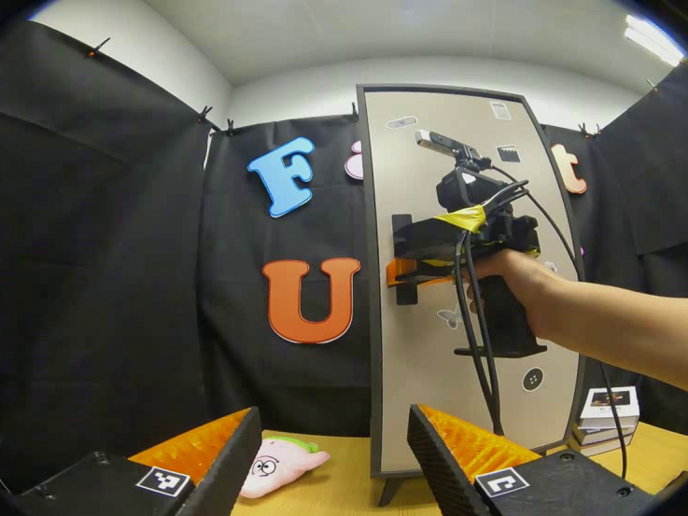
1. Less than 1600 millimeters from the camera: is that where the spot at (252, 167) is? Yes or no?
yes
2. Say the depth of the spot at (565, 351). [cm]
It's 38.0 centimeters away.
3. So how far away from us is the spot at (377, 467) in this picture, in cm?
Depth: 37.4 centimeters.
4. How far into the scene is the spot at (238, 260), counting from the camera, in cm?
The spot at (238, 260) sits about 92.9 centimeters away.
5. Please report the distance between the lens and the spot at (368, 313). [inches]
Depth: 32.9 inches.
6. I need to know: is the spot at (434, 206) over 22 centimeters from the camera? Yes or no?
yes
